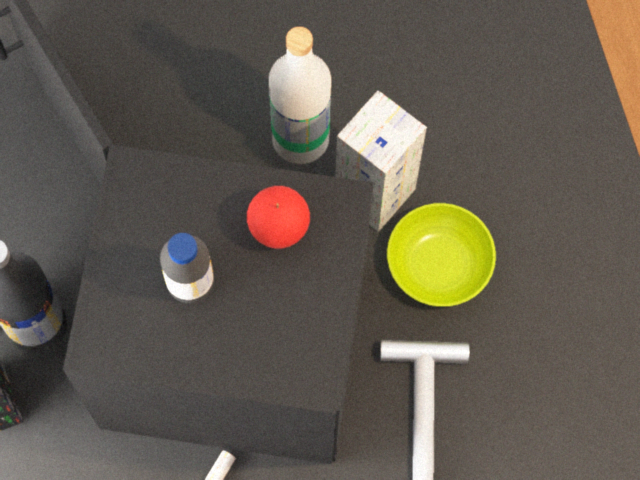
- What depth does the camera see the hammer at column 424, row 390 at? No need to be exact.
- approximately 2.0 meters
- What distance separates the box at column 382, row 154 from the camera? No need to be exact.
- approximately 1.9 meters
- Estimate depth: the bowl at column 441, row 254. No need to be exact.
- approximately 2.1 meters
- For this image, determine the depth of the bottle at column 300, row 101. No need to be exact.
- approximately 1.9 meters
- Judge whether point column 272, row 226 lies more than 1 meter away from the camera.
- yes
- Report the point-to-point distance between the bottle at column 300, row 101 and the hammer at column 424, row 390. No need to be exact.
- approximately 0.4 meters
